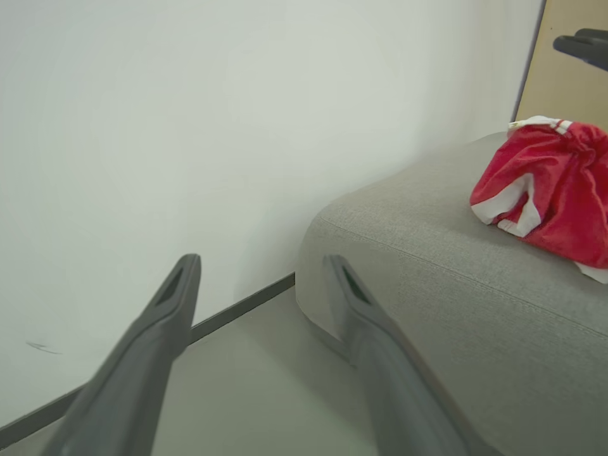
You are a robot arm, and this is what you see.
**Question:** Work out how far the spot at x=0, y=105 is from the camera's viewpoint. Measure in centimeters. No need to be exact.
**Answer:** 39 cm

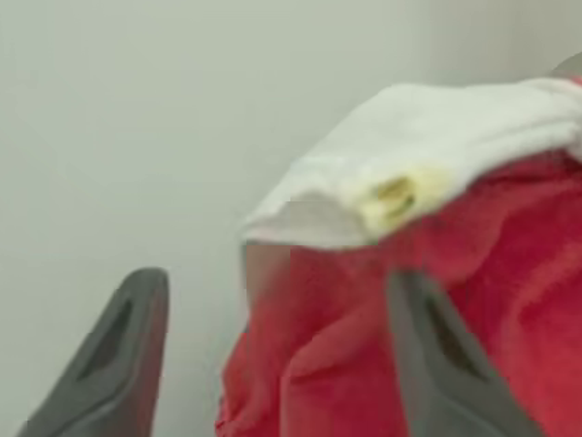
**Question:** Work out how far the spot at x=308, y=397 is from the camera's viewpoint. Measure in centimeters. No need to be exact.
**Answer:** 13 cm

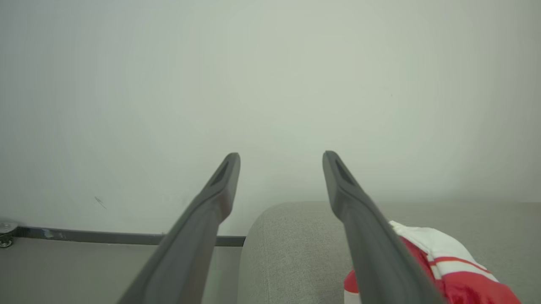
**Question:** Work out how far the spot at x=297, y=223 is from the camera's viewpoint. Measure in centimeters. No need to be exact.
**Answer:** 44 cm

